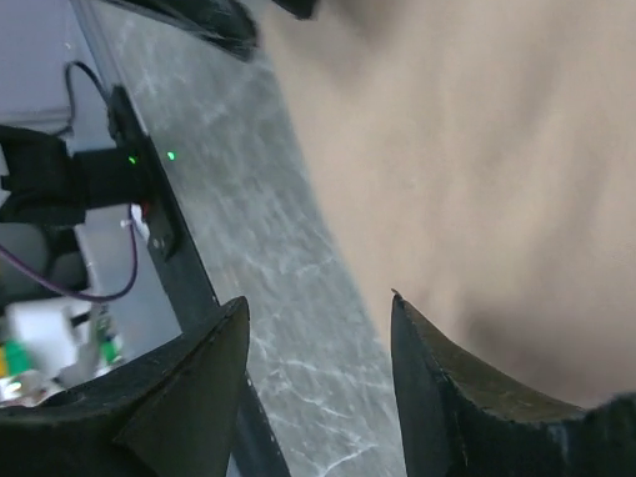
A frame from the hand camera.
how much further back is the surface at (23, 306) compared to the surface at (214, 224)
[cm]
179.1

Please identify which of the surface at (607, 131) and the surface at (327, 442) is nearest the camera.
surface at (607, 131)

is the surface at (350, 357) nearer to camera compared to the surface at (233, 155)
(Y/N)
Y.

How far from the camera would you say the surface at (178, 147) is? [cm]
46.5

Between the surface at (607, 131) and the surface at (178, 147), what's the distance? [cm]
39.9

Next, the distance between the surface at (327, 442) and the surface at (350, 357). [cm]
8.7

